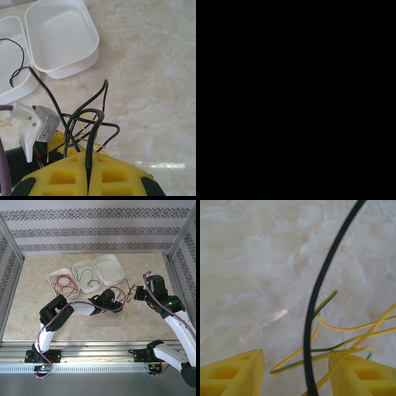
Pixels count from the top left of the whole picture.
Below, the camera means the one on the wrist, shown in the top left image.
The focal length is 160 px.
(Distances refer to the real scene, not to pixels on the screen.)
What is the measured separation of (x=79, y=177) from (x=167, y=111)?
31.4 cm

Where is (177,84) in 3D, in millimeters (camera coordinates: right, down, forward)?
(168, -29, 357)

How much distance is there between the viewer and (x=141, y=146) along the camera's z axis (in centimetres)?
32.3

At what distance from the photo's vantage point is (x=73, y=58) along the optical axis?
422 millimetres

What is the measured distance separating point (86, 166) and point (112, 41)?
1.304ft

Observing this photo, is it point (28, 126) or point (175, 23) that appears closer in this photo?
point (28, 126)

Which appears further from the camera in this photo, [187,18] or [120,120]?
[187,18]

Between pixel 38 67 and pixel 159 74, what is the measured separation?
0.274 meters

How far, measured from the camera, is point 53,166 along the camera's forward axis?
7.1 centimetres

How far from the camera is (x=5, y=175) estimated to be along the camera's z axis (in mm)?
124

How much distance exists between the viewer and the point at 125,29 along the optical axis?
430 mm

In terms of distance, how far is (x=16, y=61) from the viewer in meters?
0.451

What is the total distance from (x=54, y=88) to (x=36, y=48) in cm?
11.4

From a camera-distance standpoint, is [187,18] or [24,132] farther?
[187,18]

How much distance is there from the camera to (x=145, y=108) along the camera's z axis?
349mm

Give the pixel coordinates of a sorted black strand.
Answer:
[5,38]

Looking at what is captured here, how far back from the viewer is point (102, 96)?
37.4 centimetres

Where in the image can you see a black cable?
(94, 129)

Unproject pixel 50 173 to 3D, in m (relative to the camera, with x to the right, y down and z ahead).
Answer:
(-0.020, 0.032, 0.066)
